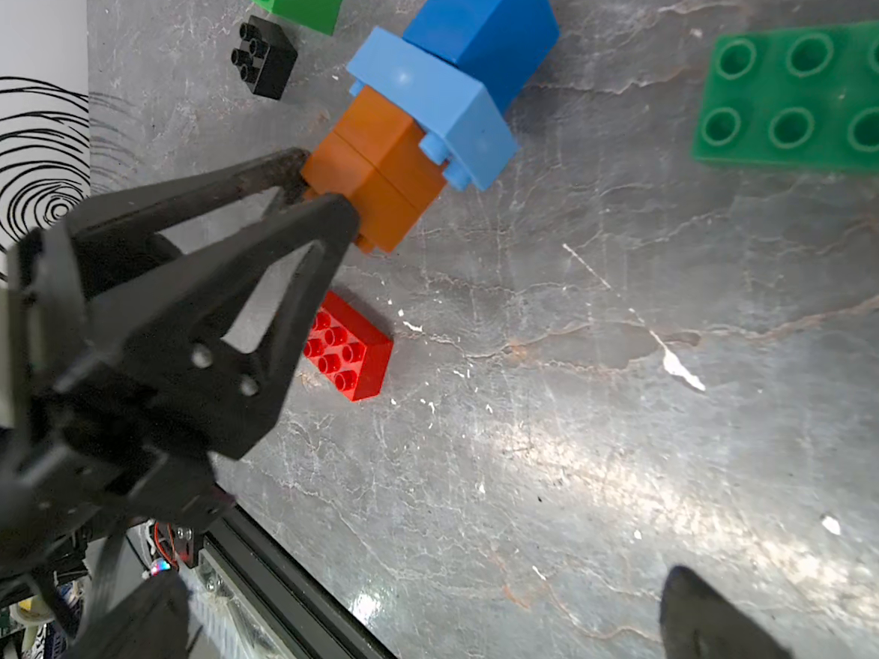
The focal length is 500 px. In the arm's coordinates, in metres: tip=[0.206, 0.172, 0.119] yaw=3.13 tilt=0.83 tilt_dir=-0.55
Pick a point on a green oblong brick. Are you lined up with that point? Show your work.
Green oblong brick: pixel (871, 91)
Where the gripper would land, going straight down: (649, 440)
Offset right in the picture ≈ 0.055 m
Offset up in the picture ≈ 0.097 m
Picture right, in the arm's axes = (cos(yaw), sin(yaw)) = (cos(3.13), sin(3.13)) = (-1.000, 0.012)
Picture up, in the arm's axes = (-sin(yaw), cos(yaw)) = (-0.012, -1.000)
Move = offset right × picture right + offset up × picture up = 0.055 × (-1.000, 0.012) + 0.097 × (-0.012, -1.000) = (-0.056, -0.096) m
Goal = tip + move = (0.206, 0.172) + (-0.056, -0.096) = (0.150, 0.076) m
Distance to move = √((-0.056)² + (-0.096)²) = 0.111 m
Lined up (within 0.02 m)? 0.111 ≥ 0.02, so no
